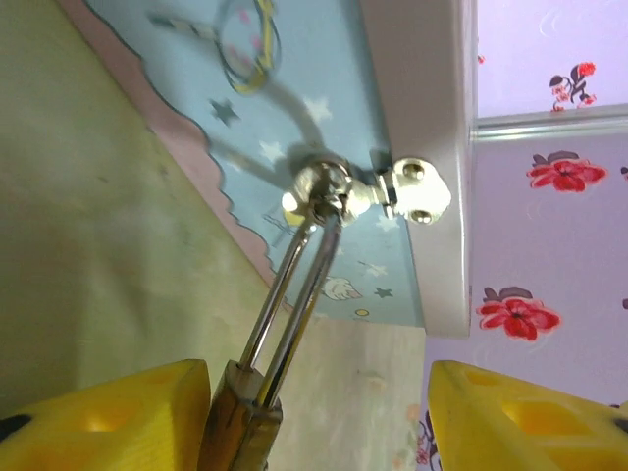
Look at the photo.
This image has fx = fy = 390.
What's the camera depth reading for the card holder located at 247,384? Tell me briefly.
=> No card holder in view, so I can't say.
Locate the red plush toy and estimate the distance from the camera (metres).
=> I can't find the red plush toy in this picture.
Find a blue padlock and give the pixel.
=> I can't find the blue padlock in this picture.
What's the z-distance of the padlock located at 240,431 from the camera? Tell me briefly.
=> The padlock located at 240,431 sits about 0.078 m away.
